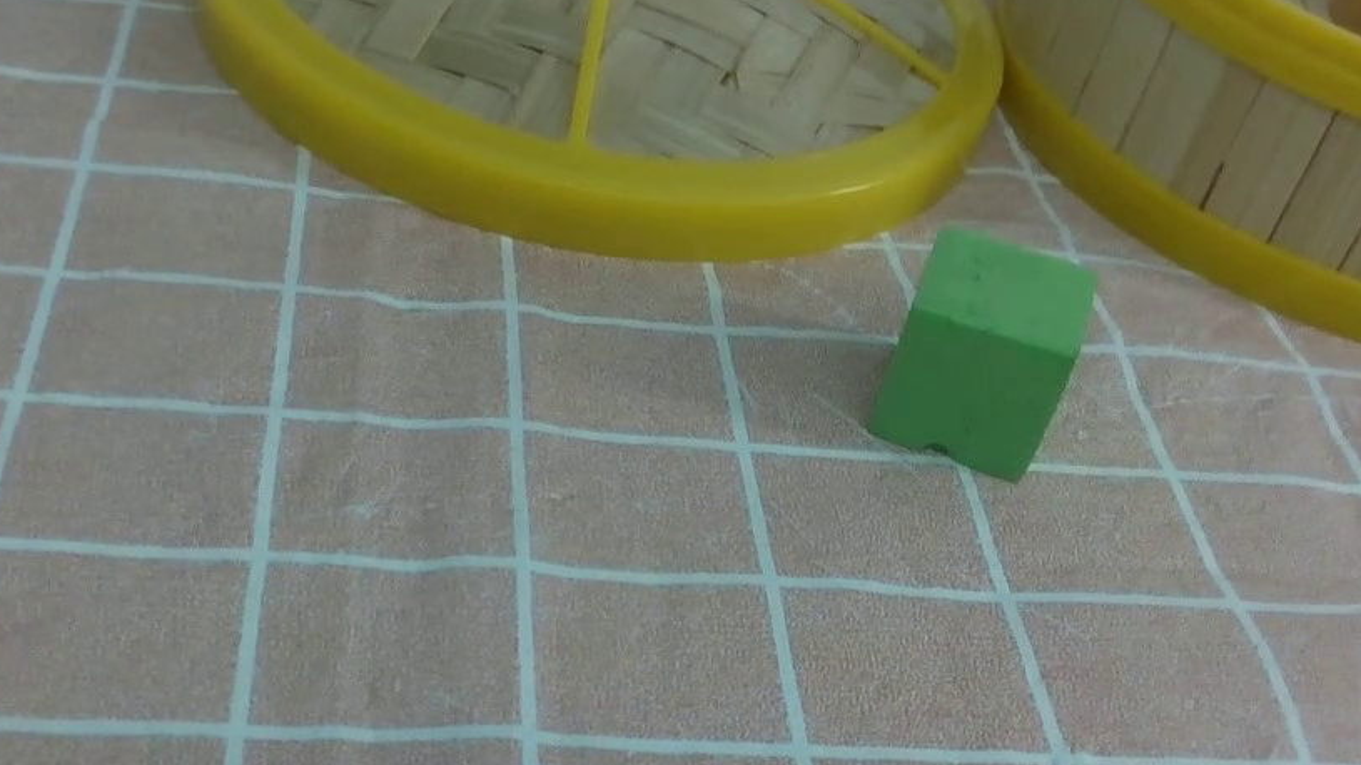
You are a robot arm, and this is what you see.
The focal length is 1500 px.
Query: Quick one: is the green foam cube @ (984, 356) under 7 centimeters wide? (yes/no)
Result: Yes.
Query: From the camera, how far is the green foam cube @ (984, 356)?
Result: Roughly 29.2 centimeters from the viewpoint.
